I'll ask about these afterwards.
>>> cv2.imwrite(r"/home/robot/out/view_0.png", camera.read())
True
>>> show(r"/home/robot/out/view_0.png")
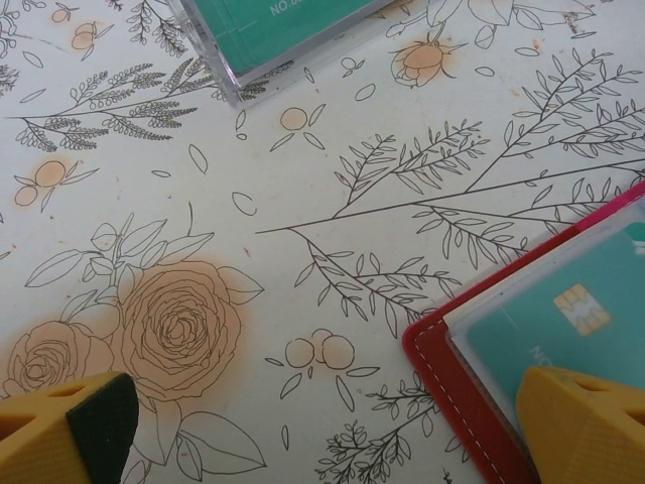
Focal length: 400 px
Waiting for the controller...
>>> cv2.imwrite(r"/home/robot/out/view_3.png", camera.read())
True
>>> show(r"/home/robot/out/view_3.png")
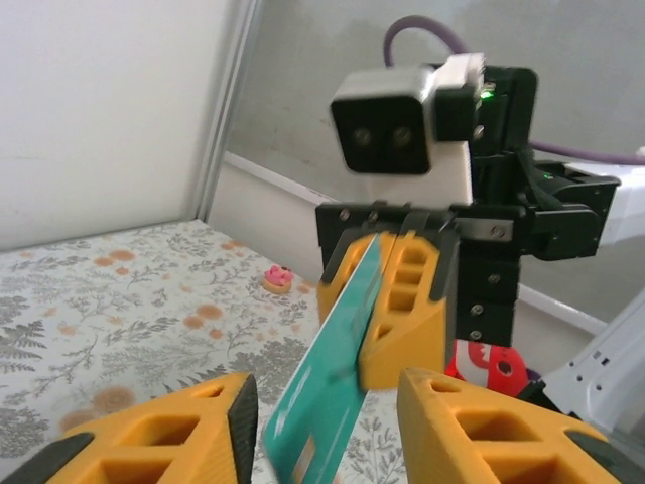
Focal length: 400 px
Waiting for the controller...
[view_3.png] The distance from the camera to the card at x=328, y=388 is 0.113 meters.
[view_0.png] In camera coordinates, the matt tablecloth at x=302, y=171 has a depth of 0.128 meters.
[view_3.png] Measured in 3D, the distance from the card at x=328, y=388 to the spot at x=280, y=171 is 0.872 meters.
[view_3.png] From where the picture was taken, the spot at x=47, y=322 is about 0.494 meters away.
